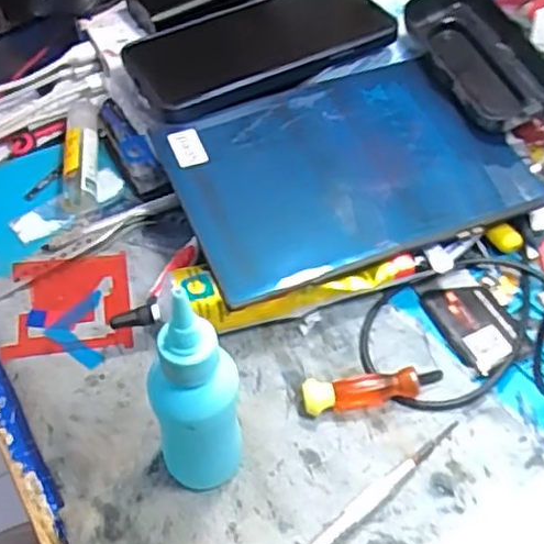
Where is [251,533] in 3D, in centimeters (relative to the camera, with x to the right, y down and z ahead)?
(-0.9, 11.3, 30.6)

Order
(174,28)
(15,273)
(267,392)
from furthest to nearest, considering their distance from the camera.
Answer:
(174,28), (15,273), (267,392)

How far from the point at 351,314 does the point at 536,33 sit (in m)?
0.214

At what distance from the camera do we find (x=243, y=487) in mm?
320

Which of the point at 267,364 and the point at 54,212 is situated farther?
the point at 54,212

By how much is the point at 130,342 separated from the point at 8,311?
70 millimetres

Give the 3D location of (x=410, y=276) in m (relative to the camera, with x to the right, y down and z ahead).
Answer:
(0.072, 0.002, 0.371)

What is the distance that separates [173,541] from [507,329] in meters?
0.191

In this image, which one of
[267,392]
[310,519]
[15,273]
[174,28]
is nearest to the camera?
[310,519]

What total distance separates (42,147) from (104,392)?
0.644ft

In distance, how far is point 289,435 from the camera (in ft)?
1.096

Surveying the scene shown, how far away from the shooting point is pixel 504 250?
39.2 centimetres

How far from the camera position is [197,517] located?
1.021ft

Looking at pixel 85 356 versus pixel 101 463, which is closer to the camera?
pixel 101 463

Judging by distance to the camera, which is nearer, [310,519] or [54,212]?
[310,519]

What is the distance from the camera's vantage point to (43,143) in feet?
1.541

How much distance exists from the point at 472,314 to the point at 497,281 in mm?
29

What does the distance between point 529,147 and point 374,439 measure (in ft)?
0.697

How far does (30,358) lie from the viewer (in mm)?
362

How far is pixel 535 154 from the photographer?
43.2 cm

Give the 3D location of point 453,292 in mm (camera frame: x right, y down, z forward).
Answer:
(95, 11, 377)

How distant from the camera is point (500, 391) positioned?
34.3 centimetres

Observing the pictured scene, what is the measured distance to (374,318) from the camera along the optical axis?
375 mm
